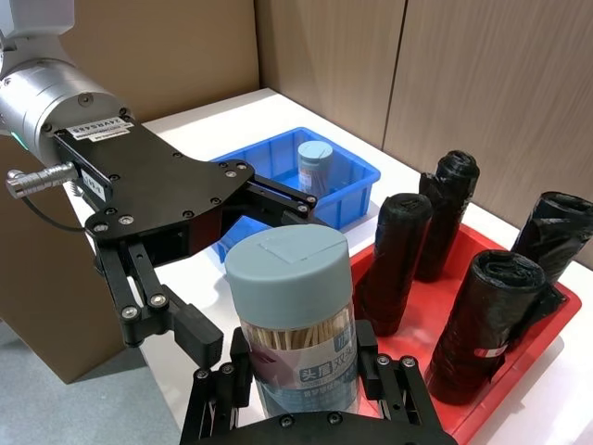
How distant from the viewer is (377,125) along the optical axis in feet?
2.149

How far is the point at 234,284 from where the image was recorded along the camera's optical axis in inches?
5.09

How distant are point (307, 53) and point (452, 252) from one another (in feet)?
1.644

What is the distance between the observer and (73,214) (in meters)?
0.772

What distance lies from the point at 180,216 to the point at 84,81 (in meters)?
0.114

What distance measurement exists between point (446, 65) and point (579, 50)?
0.516 feet

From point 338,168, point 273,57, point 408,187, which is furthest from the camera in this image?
point 273,57

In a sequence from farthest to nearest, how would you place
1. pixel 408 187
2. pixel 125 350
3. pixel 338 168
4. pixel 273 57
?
pixel 125 350 > pixel 273 57 > pixel 408 187 > pixel 338 168

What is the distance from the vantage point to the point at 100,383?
1.002 metres

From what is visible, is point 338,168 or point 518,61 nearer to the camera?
point 518,61

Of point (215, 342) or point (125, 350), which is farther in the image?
point (125, 350)

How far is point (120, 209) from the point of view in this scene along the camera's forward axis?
157 mm

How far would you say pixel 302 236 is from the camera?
143 mm

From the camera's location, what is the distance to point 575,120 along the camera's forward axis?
0.411 metres

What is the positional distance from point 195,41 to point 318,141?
38.4 cm

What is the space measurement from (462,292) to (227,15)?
738 mm

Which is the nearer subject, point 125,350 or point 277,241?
point 277,241

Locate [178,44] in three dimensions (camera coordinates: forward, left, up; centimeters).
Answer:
(72.3, 23.2, 35.8)

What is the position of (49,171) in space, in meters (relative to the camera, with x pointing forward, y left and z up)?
(0.178, 0.121, 0.026)

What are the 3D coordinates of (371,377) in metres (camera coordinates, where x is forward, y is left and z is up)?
(0.137, -0.029, -0.058)

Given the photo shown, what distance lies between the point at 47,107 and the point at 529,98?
1.619ft

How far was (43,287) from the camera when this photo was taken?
0.811 metres

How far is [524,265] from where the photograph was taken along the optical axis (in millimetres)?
253
